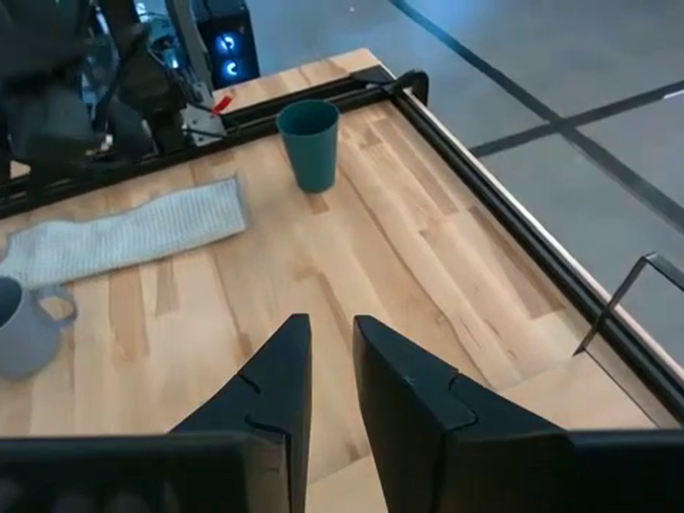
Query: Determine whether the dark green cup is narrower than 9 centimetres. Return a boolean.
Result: True
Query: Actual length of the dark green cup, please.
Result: Approx. 12.4 centimetres.
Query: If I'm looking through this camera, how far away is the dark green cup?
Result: Approx. 58.1 centimetres.
